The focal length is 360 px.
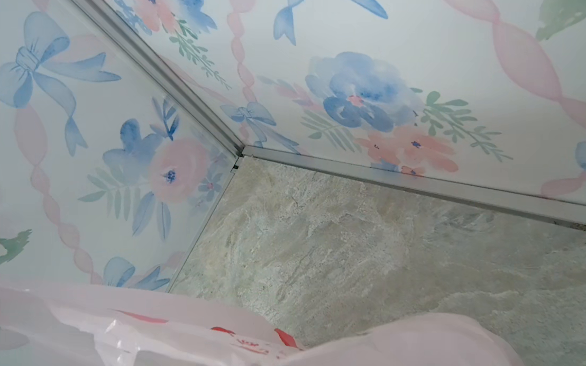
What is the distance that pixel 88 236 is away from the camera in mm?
636

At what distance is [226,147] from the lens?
81.9 cm

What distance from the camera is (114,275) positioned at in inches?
26.99

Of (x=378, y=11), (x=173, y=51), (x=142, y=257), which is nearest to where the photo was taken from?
(x=378, y=11)

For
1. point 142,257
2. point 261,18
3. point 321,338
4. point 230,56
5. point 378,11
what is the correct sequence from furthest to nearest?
point 142,257 → point 230,56 → point 321,338 → point 261,18 → point 378,11

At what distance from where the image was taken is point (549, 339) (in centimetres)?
36.3

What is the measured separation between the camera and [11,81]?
525mm

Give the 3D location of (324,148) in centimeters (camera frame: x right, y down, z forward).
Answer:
(5.3, -5.7, 63.8)

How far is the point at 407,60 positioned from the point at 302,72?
152mm

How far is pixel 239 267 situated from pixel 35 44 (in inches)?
18.29

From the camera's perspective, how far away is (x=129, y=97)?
657 millimetres

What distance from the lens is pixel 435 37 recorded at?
0.340 meters

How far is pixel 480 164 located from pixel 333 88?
0.683 feet

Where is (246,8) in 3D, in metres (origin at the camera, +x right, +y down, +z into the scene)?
(-0.058, -0.197, 0.436)

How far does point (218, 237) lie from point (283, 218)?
15.2 centimetres

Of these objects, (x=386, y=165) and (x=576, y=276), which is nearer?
(x=576, y=276)

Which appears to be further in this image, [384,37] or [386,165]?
[386,165]

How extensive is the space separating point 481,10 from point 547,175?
21.9 cm

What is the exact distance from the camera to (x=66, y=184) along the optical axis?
0.598m

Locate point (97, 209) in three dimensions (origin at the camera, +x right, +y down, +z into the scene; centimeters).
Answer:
(-36.3, 4.6, 64.3)

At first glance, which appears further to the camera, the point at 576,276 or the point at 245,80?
the point at 245,80

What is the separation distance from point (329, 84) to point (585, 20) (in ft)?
0.870

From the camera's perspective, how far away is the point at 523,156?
410mm
